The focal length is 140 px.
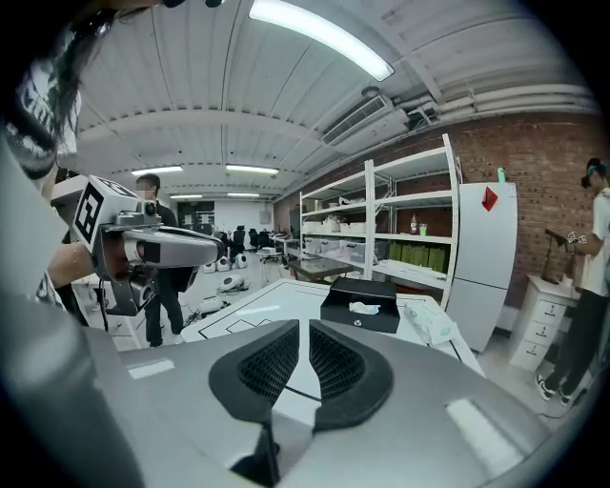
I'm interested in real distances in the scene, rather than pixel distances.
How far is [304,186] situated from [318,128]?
2.411 m

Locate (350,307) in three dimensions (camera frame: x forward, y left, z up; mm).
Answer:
(486, -162, -231)

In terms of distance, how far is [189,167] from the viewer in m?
2.933

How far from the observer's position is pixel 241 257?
3.737 m

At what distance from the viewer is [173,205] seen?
15.267 feet

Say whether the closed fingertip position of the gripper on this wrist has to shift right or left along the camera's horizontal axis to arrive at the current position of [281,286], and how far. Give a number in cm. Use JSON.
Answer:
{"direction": "left", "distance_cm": 12.1}

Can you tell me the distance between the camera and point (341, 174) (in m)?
3.064

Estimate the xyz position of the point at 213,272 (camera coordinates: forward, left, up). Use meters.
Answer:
(3.356, 2.394, -0.739)

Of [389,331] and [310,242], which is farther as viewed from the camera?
[310,242]

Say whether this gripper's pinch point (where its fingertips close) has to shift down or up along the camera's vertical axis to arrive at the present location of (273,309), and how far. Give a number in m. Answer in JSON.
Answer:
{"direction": "down", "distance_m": 0.198}

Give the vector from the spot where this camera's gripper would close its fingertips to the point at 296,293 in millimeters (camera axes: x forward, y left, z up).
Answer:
(555, 34, -181)

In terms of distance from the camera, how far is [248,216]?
5.527 meters

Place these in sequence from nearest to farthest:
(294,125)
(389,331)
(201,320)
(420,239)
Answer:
(389,331), (201,320), (420,239), (294,125)

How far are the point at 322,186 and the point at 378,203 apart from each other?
92.75 inches

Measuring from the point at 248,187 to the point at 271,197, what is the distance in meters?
1.012

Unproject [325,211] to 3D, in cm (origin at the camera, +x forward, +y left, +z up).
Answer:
(262.6, -37.1, 61.2)

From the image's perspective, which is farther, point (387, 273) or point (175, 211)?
point (175, 211)

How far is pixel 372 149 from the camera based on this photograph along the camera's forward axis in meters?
2.119

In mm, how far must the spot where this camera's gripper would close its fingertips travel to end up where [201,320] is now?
520

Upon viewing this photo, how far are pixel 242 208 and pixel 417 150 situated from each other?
18.665 feet

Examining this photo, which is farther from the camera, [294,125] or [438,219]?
[294,125]

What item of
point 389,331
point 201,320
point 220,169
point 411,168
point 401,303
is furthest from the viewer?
point 220,169

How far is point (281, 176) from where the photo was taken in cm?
454.6

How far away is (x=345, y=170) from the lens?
294.0 centimetres

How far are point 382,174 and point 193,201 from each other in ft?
21.459

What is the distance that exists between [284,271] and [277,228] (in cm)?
269.7

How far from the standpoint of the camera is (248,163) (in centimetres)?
339.6
